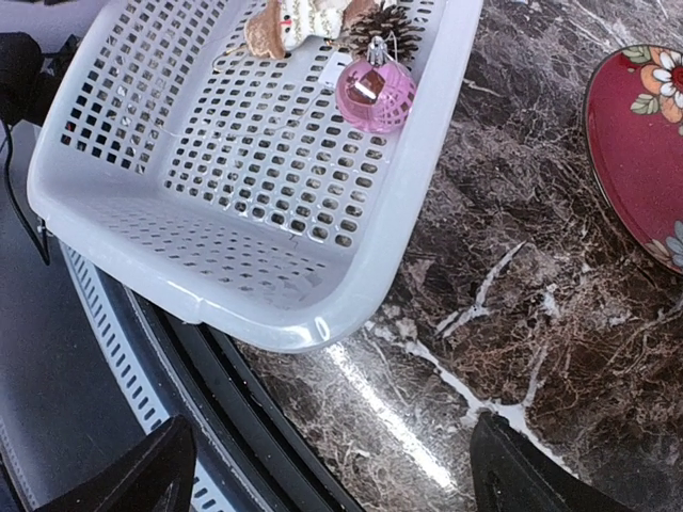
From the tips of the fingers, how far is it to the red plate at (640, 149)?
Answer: 9.2 in.
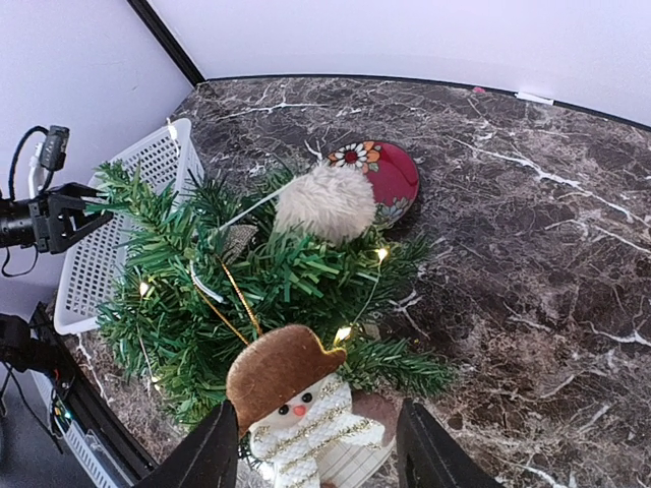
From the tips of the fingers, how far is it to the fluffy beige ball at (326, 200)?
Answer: 4.4 in.
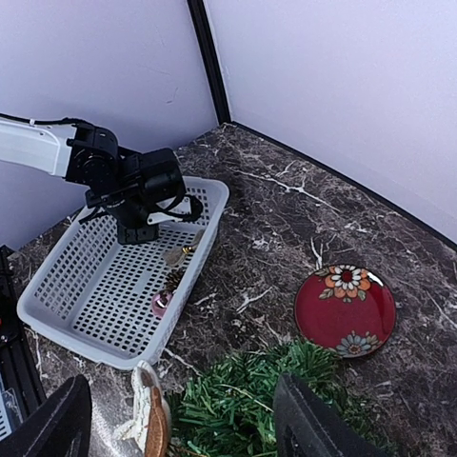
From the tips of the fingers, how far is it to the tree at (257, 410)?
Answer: 4.4 in.
